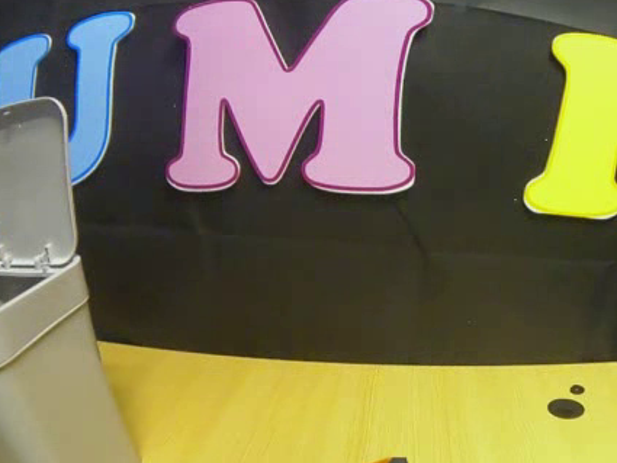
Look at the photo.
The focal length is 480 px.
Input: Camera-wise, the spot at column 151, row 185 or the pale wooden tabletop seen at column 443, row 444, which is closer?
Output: pale wooden tabletop seen at column 443, row 444
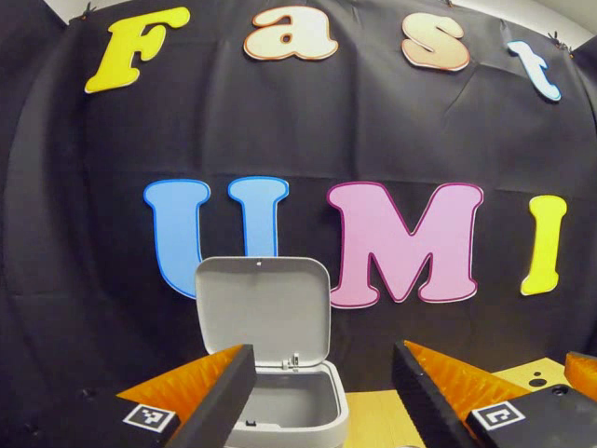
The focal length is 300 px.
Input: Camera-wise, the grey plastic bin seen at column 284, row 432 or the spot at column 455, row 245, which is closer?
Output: grey plastic bin seen at column 284, row 432
